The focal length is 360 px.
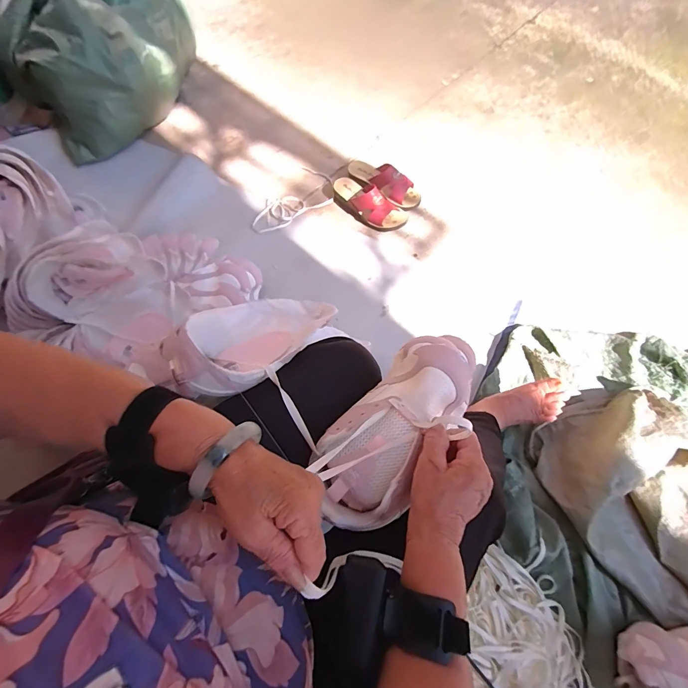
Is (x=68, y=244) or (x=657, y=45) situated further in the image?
(x=657, y=45)

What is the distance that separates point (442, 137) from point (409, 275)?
1.725ft

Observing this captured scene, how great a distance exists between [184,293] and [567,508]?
2.684 ft

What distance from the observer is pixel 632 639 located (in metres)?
0.58

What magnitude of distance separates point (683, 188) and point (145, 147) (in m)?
1.57

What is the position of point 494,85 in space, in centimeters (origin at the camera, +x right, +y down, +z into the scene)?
(50.1, -86.2, 121.4)

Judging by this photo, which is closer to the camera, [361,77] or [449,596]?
[449,596]

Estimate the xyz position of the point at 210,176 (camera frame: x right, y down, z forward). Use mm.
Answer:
(-377, -474, 1028)

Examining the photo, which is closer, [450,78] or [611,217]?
[611,217]

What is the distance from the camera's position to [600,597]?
0.64 m

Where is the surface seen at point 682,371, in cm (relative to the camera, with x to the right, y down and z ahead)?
(72.4, 5.9, 77.7)

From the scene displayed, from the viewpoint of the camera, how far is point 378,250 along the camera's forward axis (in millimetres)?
950

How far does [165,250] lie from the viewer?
0.80 metres

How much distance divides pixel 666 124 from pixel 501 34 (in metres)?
0.65

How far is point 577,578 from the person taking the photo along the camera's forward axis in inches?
25.86

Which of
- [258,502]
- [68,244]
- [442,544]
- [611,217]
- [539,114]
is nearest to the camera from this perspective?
[258,502]

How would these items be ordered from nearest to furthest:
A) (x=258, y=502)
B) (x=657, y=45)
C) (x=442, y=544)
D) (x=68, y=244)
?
(x=258, y=502), (x=442, y=544), (x=68, y=244), (x=657, y=45)

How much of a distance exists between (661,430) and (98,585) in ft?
2.78

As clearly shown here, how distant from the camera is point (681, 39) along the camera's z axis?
1285 mm

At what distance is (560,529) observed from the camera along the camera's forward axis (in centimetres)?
65.1

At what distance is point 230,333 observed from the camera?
0.51 meters

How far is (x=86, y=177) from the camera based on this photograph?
1087mm

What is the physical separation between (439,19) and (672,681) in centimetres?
196.8
